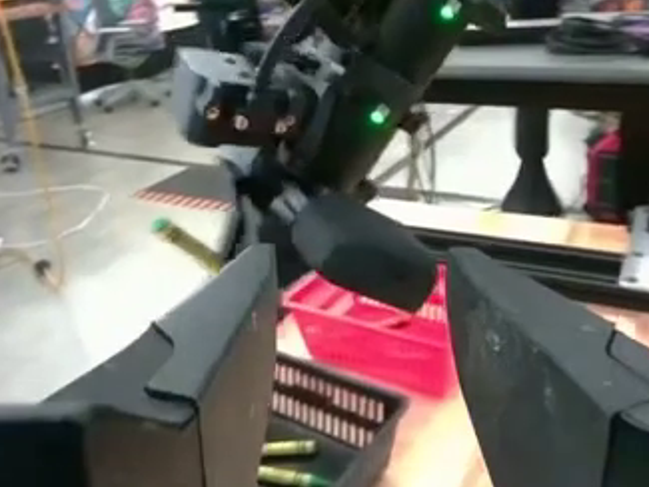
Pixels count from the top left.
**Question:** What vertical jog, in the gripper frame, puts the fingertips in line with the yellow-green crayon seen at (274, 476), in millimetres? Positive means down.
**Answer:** 282

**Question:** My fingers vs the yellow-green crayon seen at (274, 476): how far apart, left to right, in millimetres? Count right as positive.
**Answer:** -31

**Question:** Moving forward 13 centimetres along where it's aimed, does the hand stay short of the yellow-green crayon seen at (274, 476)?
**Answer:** yes

